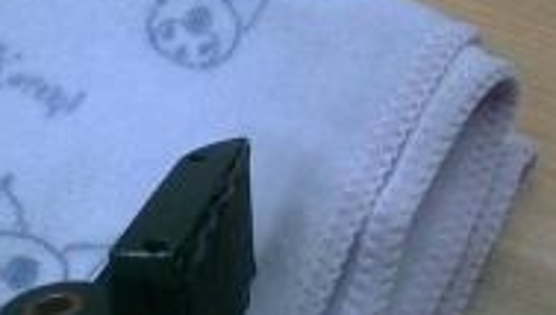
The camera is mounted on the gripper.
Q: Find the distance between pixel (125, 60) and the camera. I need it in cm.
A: Approx. 13.4 cm
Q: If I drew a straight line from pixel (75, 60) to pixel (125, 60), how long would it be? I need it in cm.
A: Approx. 1.0 cm
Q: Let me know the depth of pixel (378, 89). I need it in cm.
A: Approx. 11.0 cm
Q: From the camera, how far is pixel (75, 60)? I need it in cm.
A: Approx. 13.6 cm
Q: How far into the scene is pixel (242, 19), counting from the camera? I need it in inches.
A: Approx. 5.1 in
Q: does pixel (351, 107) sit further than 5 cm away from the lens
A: Yes
